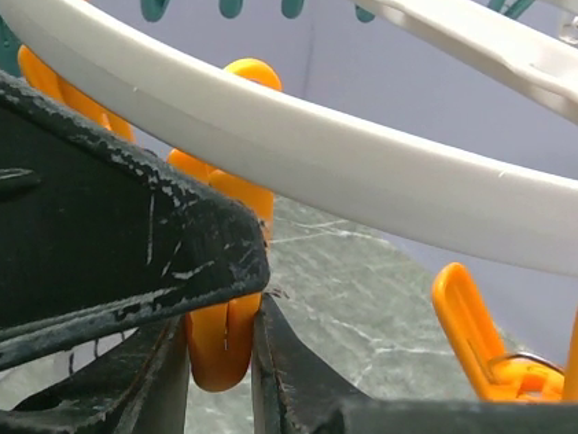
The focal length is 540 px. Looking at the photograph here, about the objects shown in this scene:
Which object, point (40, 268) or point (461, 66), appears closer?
point (40, 268)

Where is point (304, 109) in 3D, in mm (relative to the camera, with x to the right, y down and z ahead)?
(2, -17, 85)

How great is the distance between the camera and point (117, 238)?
0.249ft

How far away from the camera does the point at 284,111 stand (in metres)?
0.09

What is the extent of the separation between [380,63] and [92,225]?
28.14 inches

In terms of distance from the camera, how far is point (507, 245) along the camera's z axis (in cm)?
9.0

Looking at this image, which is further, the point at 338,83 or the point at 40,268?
the point at 338,83

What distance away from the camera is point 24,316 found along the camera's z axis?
7.2 centimetres

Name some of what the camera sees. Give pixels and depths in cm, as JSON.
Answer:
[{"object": "orange clip", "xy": [227, 338], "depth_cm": 10.6}]

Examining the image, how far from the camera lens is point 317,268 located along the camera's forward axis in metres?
0.75

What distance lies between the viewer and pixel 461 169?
84mm

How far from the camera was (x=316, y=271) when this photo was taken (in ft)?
2.44

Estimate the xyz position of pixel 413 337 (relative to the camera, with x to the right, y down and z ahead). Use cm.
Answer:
(15.0, 14.6, 66.5)

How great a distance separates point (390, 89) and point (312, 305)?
0.31m

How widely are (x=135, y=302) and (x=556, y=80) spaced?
0.13 metres

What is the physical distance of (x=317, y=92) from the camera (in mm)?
861

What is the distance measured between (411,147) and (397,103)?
68.3 cm
